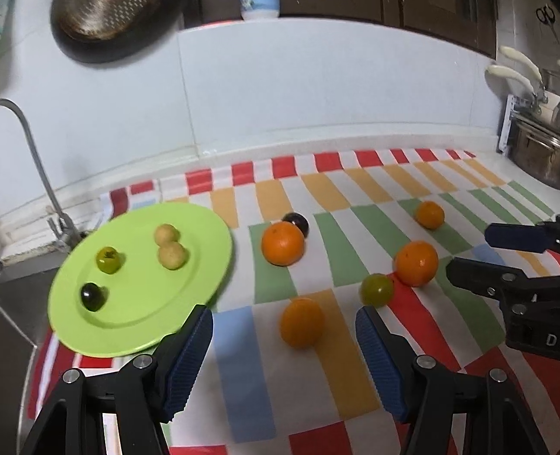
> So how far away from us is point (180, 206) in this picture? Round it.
32 cm
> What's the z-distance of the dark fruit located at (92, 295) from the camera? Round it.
20 cm
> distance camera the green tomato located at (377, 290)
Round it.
19 cm
